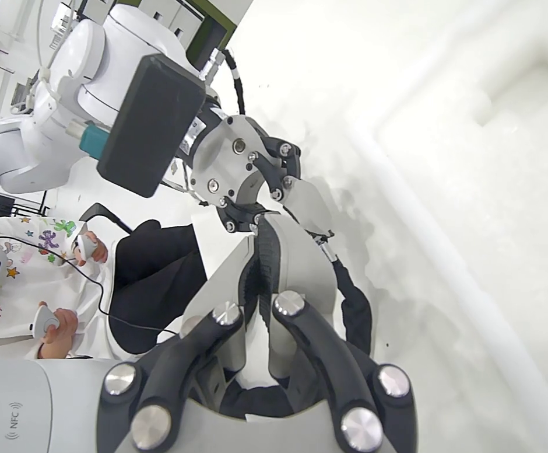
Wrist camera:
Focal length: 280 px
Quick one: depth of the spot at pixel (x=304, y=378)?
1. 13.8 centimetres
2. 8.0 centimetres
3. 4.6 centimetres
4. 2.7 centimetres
2.
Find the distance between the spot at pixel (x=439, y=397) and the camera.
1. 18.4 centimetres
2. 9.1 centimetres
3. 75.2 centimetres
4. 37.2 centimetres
1.
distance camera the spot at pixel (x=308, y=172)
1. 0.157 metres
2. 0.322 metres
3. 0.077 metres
2.
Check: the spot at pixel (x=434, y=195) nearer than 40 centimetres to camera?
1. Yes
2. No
1.
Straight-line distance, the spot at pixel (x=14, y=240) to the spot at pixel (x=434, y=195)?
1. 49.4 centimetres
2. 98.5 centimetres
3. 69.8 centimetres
2.
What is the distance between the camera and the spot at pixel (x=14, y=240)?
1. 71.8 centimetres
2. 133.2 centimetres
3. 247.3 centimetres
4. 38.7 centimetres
1.
